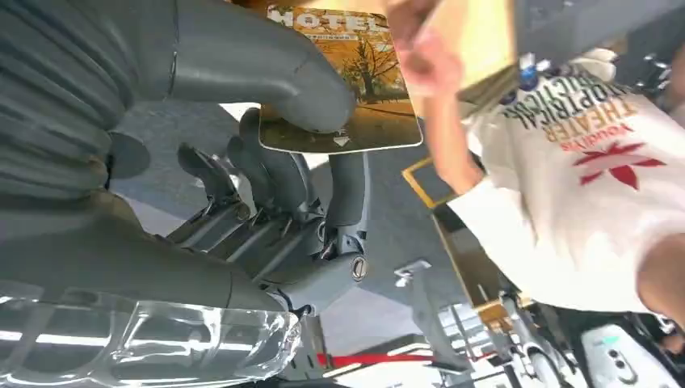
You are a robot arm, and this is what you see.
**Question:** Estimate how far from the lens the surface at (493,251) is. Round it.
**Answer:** Close to 66 centimetres.

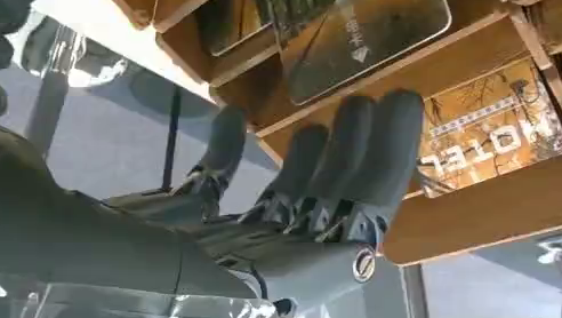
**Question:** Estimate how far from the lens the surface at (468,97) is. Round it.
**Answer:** Close to 17 centimetres.

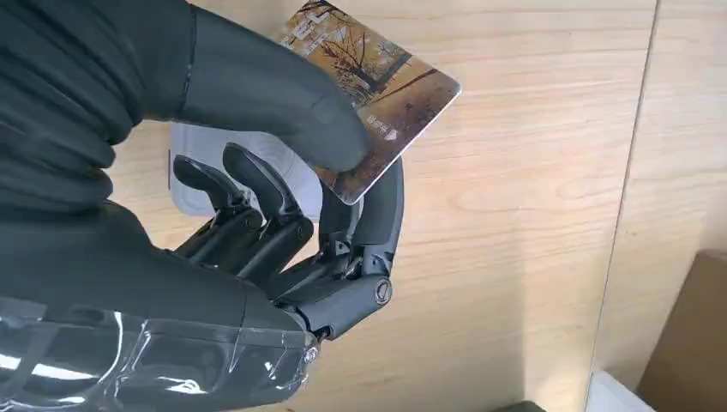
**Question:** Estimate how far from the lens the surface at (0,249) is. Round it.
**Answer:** Close to 5 centimetres.

